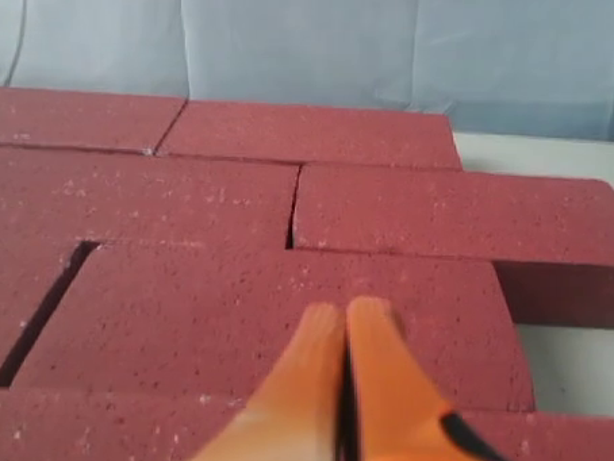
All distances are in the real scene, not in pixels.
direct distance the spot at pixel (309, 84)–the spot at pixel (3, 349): 46.9 cm
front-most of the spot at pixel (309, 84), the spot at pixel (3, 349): The spot at pixel (3, 349)
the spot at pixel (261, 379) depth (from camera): 31.9 cm
